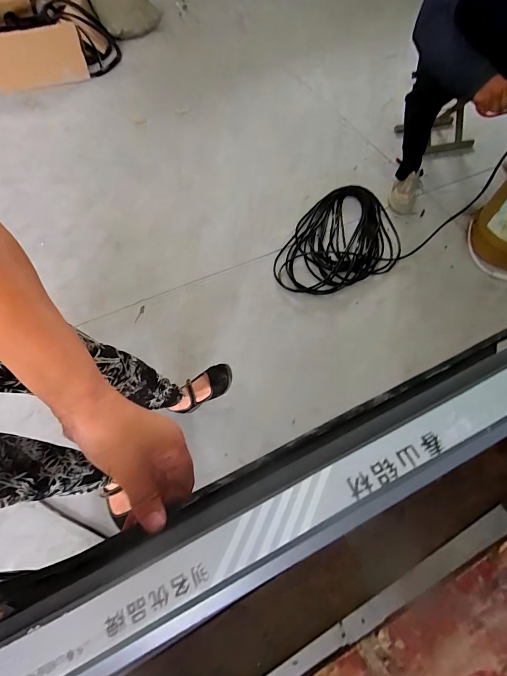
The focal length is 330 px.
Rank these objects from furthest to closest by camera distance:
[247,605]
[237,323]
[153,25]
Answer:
1. [153,25]
2. [237,323]
3. [247,605]

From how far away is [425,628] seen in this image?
0.771ft

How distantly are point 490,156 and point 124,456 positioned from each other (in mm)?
1965

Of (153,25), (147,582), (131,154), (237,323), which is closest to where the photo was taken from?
(147,582)

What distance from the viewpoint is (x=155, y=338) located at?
4.057ft

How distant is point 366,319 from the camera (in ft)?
3.842

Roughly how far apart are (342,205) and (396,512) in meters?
1.346

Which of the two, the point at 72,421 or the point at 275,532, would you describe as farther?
the point at 72,421

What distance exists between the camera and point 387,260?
1287 mm

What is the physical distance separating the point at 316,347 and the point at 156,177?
52.06 inches

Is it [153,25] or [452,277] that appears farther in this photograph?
[153,25]

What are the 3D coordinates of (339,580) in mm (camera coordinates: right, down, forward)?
(69, 194, 264)

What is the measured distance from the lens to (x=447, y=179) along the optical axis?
61.86 inches

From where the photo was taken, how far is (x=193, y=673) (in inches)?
9.56

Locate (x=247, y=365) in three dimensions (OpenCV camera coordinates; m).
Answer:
(-0.019, 0.094, 1.113)

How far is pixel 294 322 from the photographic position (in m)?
1.197

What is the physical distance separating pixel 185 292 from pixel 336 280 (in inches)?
23.44

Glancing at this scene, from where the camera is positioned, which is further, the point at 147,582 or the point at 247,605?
the point at 247,605

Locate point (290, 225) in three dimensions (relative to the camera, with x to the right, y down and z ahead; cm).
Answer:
(16.2, -49.0, 144.0)

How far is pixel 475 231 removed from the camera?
1.280 m

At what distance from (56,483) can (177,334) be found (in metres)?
0.633

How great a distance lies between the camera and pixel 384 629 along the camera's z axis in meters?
0.236

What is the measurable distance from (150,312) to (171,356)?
0.198 metres
